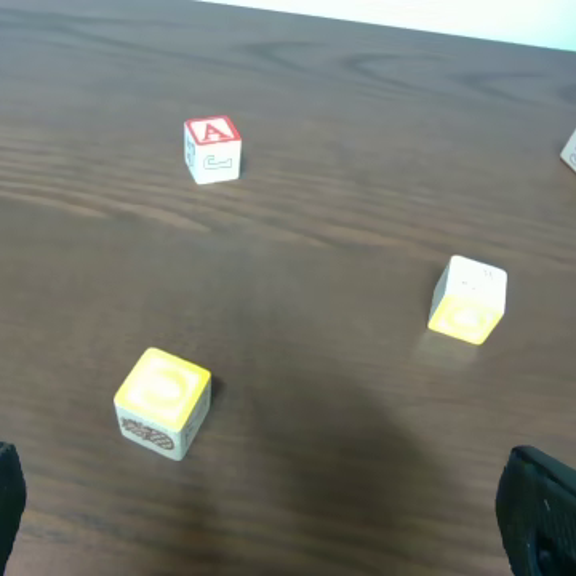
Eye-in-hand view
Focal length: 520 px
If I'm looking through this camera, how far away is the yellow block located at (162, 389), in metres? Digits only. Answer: 0.207
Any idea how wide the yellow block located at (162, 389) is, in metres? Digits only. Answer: 0.029
